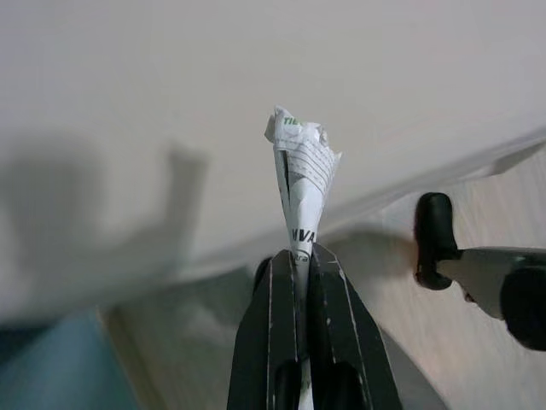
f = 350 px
**Answer this for the image: the spot at [321, 248] closer to the camera than the spot at [515, 180]?**
yes

**which is deeper the spot at [104, 211] or the spot at [511, 216]**
the spot at [511, 216]

**How far off is the spot at [242, 15] from the spot at [104, 211]?**
15.7 cm

**Estimate the distance from the camera to the spot at [394, 239].**
70.5 cm

**Could you estimate how far the spot at [242, 15] is from the camera?**
22.2 cm

**Camera distance of the spot at [309, 360]?**
7.9 cm

**What distance is there between the spot at [309, 360] and the spot at [511, 216]?**
81.1 cm

